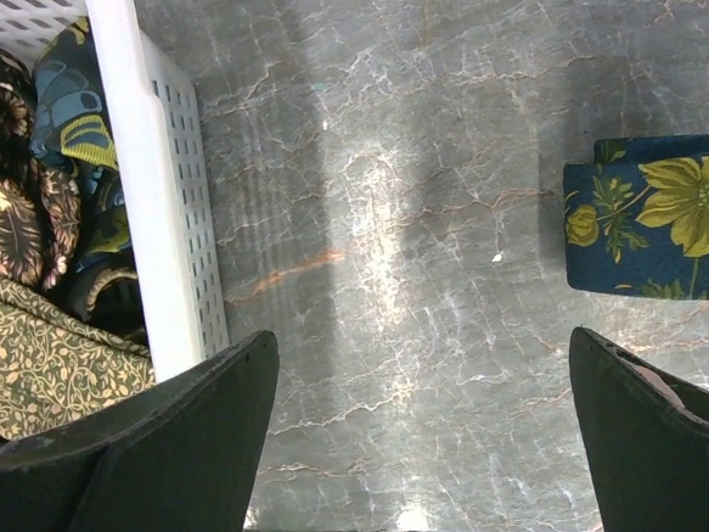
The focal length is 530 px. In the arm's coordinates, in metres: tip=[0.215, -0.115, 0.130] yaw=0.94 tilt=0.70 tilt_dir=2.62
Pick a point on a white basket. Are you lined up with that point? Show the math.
White basket: pixel (9, 15)
Spot straight below the gripper: (446, 268)
Gap right in the image ≈ -0.163 m
Gap up in the image ≈ 0.108 m
Image right, in the arm's axes = (cos(yaw), sin(yaw)) = (cos(0.94), sin(0.94)) = (0.590, 0.808)
Image up, in the arm's axes = (-sin(yaw), cos(yaw)) = (-0.808, 0.590)
Move = gap right × image right + gap up × image up = -0.163 × (0.590, 0.808) + 0.108 × (-0.808, 0.590) = (-0.183, -0.068) m
New position = tip + move = (0.215, -0.115) + (-0.183, -0.068) = (0.032, -0.183) m
Distance to move = √((-0.183)² + (-0.068)²) = 0.195 m
Lined up (within 0.02 m)? 0.195 ≥ 0.02, so no
